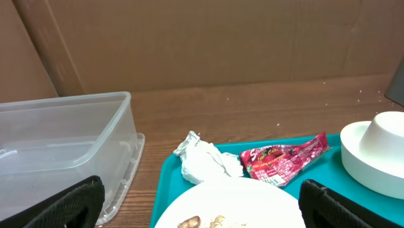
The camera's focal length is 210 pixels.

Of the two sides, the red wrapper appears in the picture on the right.
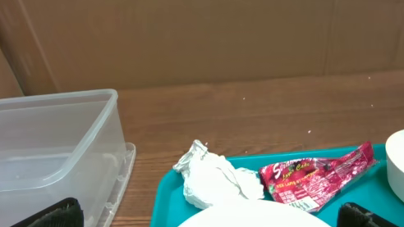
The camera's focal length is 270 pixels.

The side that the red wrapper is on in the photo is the right.
